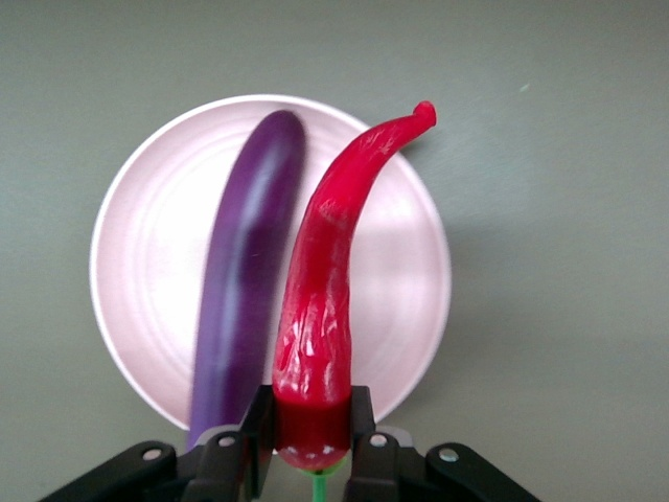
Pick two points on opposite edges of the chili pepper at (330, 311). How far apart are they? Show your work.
Physical size ≈ 14.3 cm
Edge pixels: (291, 464), (380, 124)
Size in the image = √((380 - 291)² + (464 - 124)²) = 351 px
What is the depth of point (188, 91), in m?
0.235
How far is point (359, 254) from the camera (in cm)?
23.3
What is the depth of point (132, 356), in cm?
23.5
